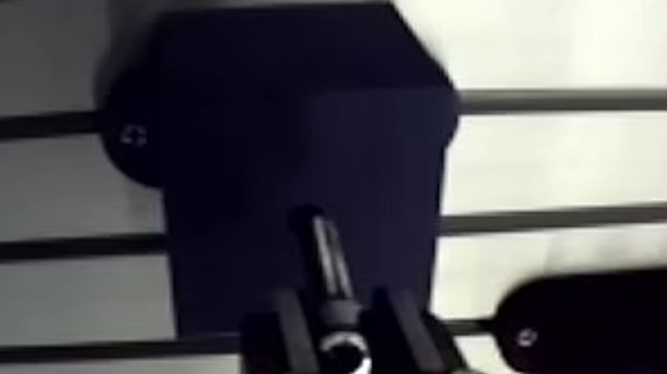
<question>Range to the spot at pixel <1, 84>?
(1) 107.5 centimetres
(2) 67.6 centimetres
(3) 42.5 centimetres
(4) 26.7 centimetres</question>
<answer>4</answer>
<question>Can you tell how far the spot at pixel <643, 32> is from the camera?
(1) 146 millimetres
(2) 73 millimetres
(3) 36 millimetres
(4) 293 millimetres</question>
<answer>4</answer>
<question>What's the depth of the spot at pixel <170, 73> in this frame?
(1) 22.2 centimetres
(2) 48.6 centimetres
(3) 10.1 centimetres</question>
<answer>1</answer>
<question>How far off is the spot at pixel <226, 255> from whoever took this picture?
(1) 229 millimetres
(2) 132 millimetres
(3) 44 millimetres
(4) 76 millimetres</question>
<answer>1</answer>
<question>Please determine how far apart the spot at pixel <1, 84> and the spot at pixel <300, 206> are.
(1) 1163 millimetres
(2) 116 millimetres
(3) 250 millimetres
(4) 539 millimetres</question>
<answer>2</answer>
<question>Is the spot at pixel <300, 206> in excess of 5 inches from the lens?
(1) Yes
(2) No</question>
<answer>1</answer>
